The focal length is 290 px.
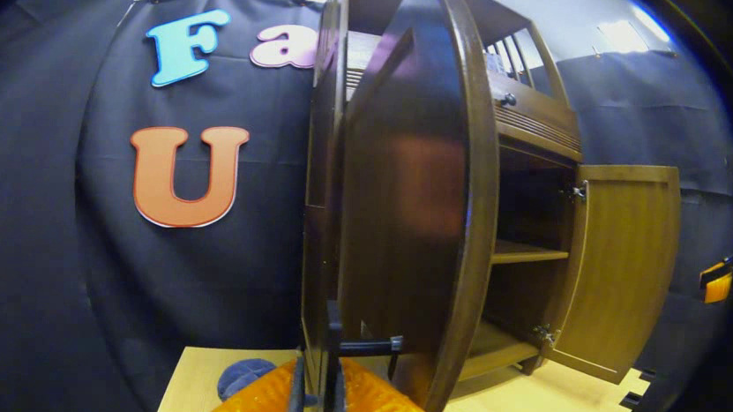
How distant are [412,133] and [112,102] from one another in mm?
777

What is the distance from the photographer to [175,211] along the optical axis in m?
0.568

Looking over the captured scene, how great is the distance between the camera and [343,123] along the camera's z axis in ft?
1.072

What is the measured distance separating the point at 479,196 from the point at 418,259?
0.059m

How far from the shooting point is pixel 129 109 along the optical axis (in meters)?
0.498

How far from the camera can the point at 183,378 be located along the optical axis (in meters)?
0.388

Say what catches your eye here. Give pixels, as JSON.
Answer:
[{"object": "thin black door handle", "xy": [363, 346]}]

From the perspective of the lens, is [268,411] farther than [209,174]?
No

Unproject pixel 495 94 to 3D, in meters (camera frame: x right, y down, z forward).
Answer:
(0.221, -0.216, 0.409)

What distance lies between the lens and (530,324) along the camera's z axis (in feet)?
1.847

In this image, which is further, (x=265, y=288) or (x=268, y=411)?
(x=265, y=288)

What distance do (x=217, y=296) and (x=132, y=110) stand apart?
0.612m

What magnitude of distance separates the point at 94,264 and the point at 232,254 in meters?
0.391

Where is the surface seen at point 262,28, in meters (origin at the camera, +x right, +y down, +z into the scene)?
(-0.290, -0.647, 0.677)

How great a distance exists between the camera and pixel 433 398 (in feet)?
0.379

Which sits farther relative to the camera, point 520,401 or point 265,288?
point 265,288

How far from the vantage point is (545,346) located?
492 millimetres

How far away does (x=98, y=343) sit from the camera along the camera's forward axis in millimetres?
354
